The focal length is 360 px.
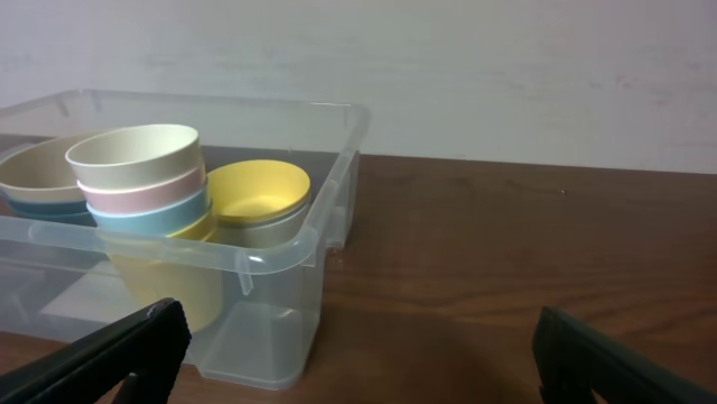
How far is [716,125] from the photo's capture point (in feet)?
1.74

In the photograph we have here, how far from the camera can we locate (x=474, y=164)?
591 millimetres

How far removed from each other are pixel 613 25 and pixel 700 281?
340mm

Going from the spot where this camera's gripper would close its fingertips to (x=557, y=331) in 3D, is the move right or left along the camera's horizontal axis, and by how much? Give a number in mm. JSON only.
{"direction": "right", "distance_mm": 51}

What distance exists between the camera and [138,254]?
0.18 metres

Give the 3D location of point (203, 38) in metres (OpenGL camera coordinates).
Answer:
(-0.233, 0.248, -0.554)

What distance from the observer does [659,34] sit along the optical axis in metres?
0.48

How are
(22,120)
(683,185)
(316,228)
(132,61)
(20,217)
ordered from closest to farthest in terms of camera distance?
(316,228), (20,217), (22,120), (683,185), (132,61)

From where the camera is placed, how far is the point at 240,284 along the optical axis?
190mm

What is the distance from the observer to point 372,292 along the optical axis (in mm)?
342

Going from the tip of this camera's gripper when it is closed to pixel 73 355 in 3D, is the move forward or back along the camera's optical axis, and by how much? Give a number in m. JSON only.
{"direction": "back", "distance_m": 0.034}

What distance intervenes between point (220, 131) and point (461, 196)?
0.32 metres

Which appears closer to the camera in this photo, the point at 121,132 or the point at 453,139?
the point at 121,132

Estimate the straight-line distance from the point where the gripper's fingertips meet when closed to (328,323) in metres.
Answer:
0.23

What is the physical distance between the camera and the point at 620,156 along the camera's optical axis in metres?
0.57

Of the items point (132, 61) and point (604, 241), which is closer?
point (604, 241)

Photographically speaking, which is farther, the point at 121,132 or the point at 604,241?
the point at 604,241

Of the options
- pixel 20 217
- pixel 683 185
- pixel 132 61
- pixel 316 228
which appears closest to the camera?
pixel 316 228

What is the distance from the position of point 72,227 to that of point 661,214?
0.61 m

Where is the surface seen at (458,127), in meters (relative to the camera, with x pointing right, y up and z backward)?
(0.165, 0.116, -0.577)

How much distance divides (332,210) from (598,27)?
0.49 meters

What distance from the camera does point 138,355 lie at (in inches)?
2.78

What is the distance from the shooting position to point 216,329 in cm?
22.4

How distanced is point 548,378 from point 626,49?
577mm

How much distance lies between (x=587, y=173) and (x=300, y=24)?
1.614ft

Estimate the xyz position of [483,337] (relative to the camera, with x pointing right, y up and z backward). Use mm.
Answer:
(105, -112, -297)

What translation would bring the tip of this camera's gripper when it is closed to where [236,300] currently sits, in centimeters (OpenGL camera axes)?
(-6.5, -2.0, -10.5)
